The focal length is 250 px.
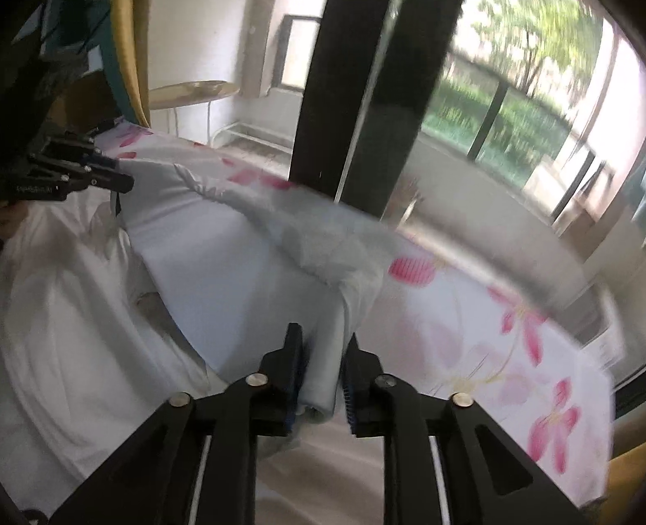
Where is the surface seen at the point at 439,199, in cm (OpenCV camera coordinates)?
(73.4, -40.1, 145.8)

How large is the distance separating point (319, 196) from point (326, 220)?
0.148 ft

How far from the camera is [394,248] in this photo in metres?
0.235

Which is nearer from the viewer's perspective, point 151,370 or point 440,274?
point 151,370

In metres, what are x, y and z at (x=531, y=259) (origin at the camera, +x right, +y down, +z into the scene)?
(1.431, -0.036, 1.324)

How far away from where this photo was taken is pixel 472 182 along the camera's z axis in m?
1.294

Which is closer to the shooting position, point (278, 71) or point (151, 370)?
point (151, 370)

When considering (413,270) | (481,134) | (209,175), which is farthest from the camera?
(481,134)

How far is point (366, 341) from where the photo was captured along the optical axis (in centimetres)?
16.6

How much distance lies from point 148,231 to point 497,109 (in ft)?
5.535

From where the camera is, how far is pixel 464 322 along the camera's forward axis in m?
0.190

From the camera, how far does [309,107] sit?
247 millimetres

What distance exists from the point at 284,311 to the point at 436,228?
1.629 metres

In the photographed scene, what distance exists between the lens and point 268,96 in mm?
1551

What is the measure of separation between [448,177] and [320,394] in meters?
1.585

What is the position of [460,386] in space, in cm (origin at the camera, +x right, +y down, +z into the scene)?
(10.1, 8.9, 15.0)

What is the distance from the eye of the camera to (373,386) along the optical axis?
7.5 centimetres

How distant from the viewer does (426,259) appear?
0.233m

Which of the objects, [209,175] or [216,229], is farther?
[209,175]

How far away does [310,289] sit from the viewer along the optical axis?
16.9cm

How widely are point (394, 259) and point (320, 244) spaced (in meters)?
0.072

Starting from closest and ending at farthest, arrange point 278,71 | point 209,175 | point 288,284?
1. point 288,284
2. point 209,175
3. point 278,71
